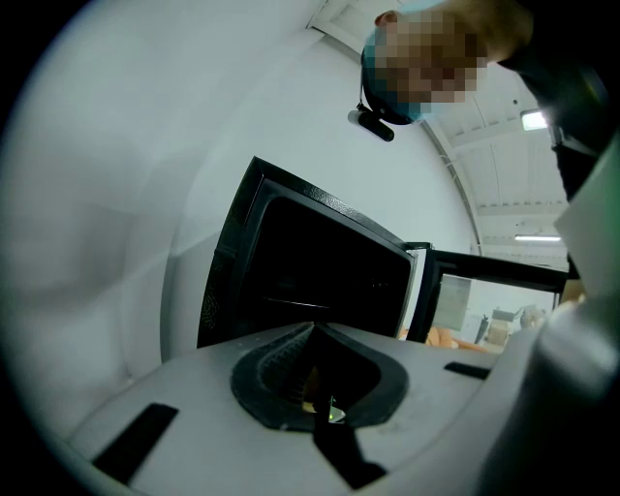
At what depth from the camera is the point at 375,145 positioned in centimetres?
78.1

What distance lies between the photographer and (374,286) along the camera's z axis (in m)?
0.334

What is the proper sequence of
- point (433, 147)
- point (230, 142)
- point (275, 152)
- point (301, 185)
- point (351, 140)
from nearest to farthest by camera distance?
point (301, 185), point (230, 142), point (275, 152), point (351, 140), point (433, 147)

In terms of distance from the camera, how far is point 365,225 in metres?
0.223

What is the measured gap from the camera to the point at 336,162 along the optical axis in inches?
25.03

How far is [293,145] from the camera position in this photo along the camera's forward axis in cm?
53.2

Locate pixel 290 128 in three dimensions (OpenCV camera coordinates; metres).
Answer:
(-0.090, -0.513, 0.523)

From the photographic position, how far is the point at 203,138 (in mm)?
360

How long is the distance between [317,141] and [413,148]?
113.1cm

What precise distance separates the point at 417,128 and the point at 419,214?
1.138 metres

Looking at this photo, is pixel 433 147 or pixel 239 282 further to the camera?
pixel 433 147

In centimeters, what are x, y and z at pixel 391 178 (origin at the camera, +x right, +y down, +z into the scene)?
(53.5, -45.7, 84.6)

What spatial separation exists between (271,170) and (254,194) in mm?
36

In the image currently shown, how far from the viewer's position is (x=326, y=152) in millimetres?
610

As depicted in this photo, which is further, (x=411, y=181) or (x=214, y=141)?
(x=411, y=181)

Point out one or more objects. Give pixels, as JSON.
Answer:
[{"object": "plain white wall", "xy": [135, 156]}]

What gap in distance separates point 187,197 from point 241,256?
418 millimetres

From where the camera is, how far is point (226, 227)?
0.420 ft
